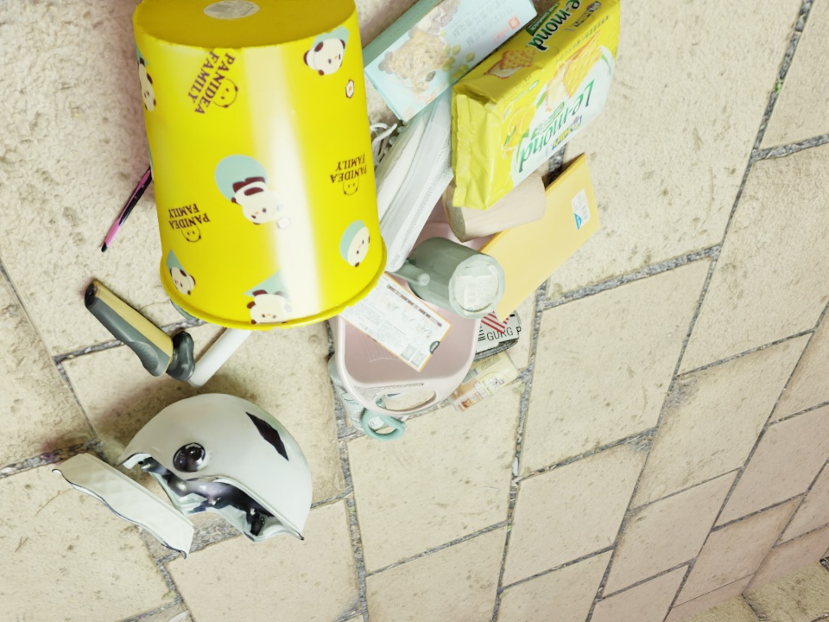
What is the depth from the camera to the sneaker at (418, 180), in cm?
89.0
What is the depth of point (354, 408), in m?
1.121
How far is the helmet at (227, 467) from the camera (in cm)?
103.7
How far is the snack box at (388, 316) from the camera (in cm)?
97.6
